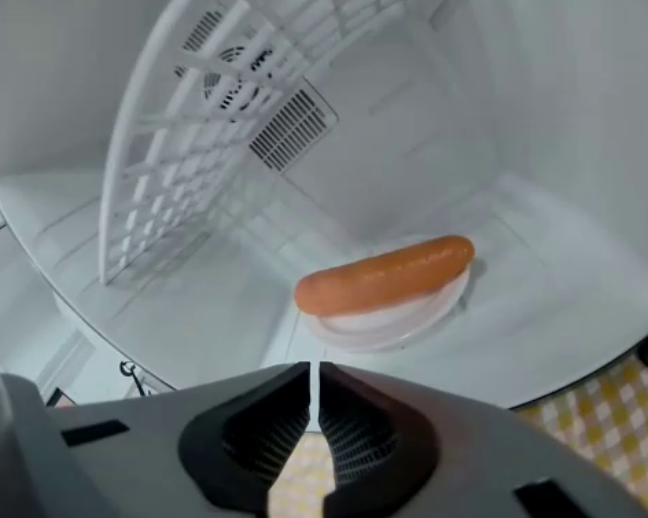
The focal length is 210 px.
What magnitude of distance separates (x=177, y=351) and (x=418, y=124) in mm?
328

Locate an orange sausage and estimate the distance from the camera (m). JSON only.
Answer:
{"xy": [385, 275], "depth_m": 0.162}

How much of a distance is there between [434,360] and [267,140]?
9.35 inches

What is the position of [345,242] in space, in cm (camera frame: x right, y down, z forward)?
(2.5, -2.0, 24.5)

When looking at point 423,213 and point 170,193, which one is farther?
point 423,213

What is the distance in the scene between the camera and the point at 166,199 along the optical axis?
0.485ft

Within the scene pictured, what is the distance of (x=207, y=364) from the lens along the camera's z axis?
0.652 feet

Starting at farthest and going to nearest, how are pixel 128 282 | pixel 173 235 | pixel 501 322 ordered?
pixel 173 235 → pixel 128 282 → pixel 501 322

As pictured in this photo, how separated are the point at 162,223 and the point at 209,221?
0.078m

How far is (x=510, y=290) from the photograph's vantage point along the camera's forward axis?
102 millimetres

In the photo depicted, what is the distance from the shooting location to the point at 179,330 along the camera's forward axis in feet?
0.631

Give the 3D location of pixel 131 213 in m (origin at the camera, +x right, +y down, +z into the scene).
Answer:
(-0.137, -0.034, 0.114)

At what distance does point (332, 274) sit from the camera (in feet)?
0.618

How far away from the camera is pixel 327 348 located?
0.179 m

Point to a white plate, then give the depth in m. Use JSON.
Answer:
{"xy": [411, 319], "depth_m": 0.142}

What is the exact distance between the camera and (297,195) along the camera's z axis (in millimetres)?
222

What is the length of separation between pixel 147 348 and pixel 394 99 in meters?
0.333

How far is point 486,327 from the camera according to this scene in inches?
3.91

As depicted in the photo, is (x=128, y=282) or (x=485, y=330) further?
(x=128, y=282)
